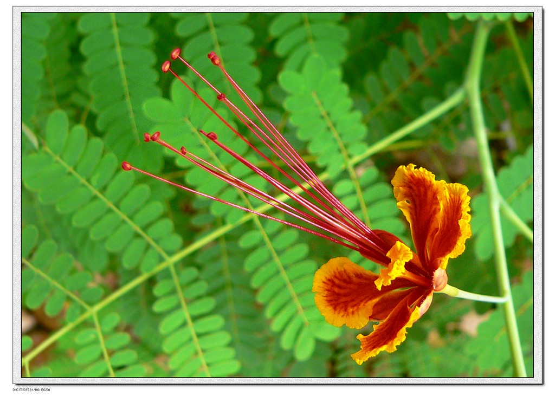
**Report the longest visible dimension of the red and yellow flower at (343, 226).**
~0.085 m

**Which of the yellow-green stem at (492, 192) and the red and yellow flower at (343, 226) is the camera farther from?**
the yellow-green stem

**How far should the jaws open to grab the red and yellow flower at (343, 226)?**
~0.038 m

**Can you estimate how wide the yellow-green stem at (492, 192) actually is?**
~0.003 m

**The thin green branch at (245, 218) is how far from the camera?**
~0.202 m

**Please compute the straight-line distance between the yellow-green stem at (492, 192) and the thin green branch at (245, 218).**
~0.071 m

